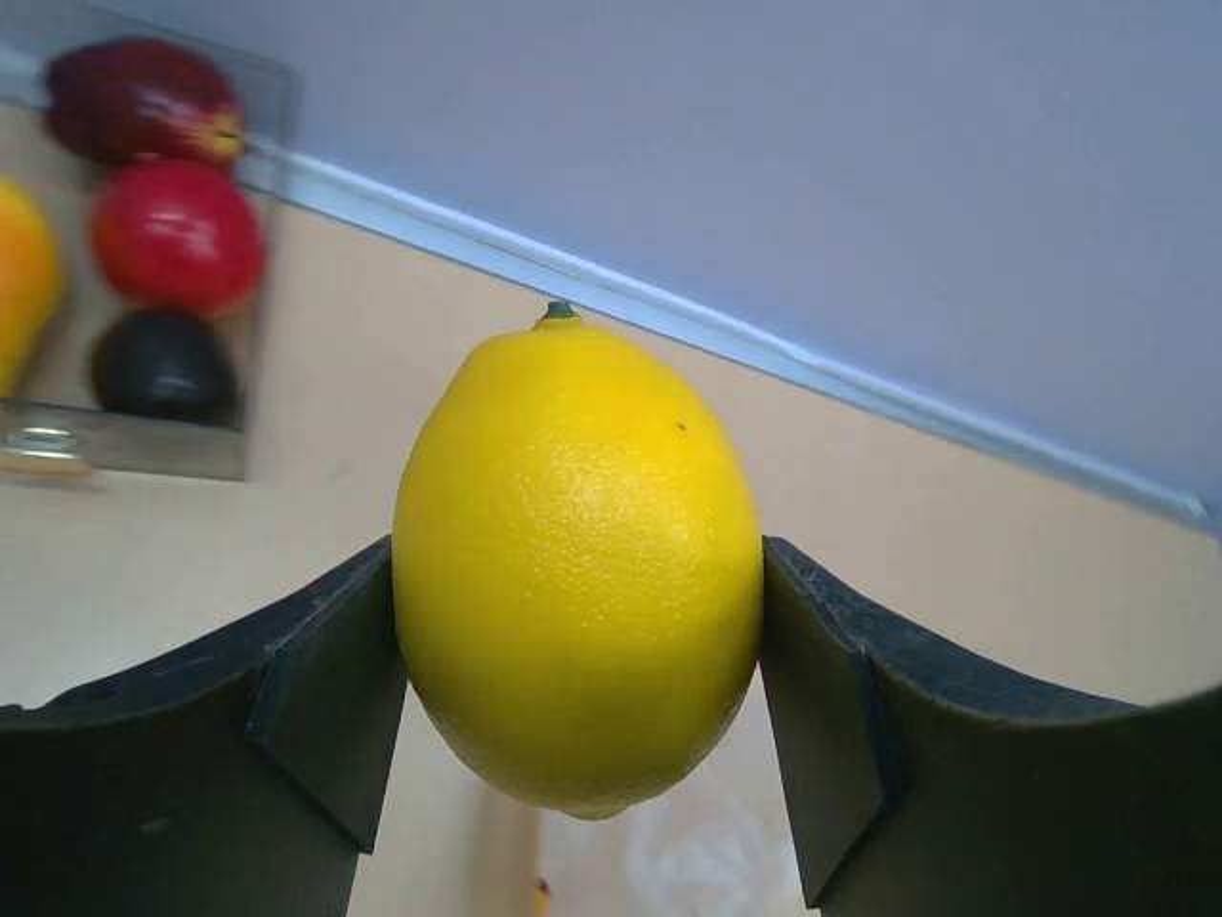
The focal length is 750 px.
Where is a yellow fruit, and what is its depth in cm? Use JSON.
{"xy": [575, 545], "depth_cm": 10.8}
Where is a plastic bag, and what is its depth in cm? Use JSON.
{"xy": [701, 851], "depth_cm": 42.3}
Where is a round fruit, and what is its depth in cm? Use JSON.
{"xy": [176, 230], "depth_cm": 34.9}
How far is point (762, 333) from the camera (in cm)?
57.8
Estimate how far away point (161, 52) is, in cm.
38.0
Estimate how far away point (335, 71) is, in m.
0.41
